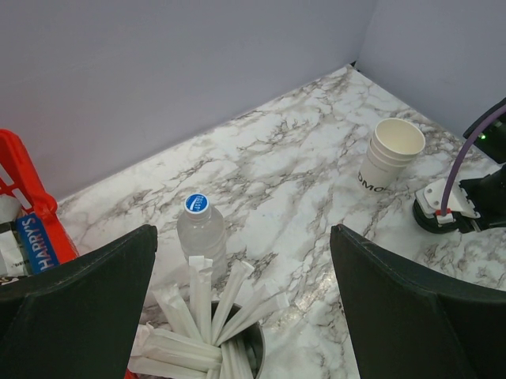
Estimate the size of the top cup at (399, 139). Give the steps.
Actual span ≈ 8.7 cm
Edge pixels: (374, 131), (423, 147)
Span in pixels = √((423 - 374)² + (147 - 131)²) = 52 px
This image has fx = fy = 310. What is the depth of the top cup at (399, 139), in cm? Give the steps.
Distance = focal length · actual span / span in pixels = 310 · 8.7 / 52 = 51.9 cm
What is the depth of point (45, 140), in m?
0.49
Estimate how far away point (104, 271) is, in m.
0.10
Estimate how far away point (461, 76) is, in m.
0.73
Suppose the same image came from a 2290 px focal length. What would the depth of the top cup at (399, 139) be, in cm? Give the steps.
Distance = focal length · actual span / span in pixels = 2290 · 8.7 / 52 = 383.1 cm
